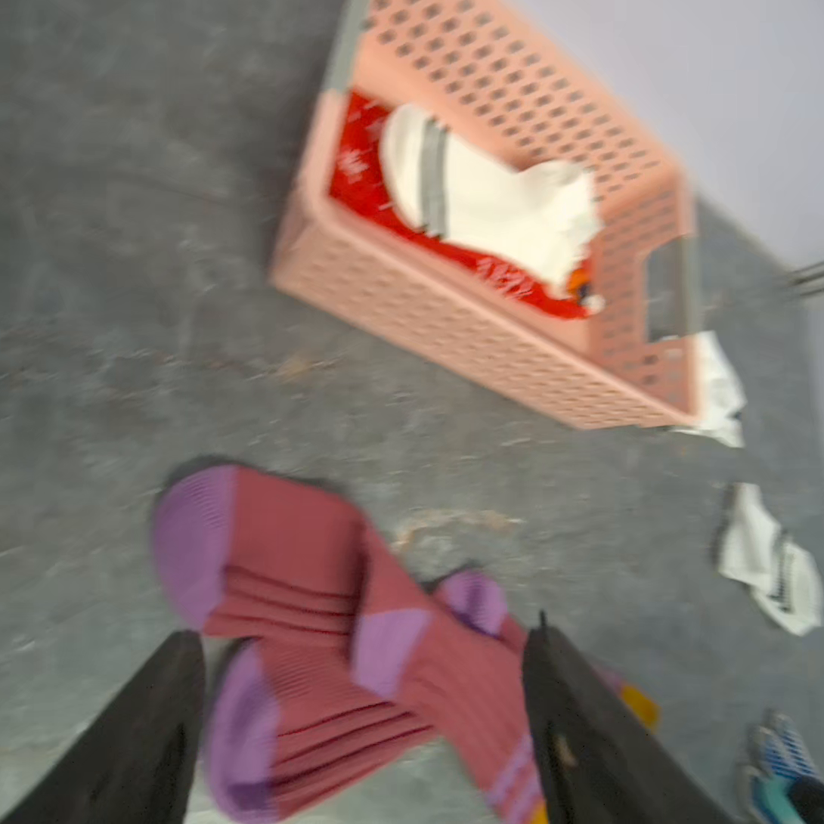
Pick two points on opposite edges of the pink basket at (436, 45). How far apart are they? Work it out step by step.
Physical size ≈ 22.4 cm
Edges: (443, 366), (582, 72)
Size in the image = √((582 - 443)² + (366 - 72)²) = 325 px
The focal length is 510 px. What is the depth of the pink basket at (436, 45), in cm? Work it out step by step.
Depth = focal length · physical size / size in the image = 510 · 22.4 / 325 = 35.2 cm
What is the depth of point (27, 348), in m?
0.23
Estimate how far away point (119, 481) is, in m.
0.23
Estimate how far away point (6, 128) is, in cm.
24.1
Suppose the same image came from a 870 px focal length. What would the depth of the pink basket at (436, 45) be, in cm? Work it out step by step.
Depth = focal length · physical size / size in the image = 870 · 22.4 / 325 = 60.0 cm
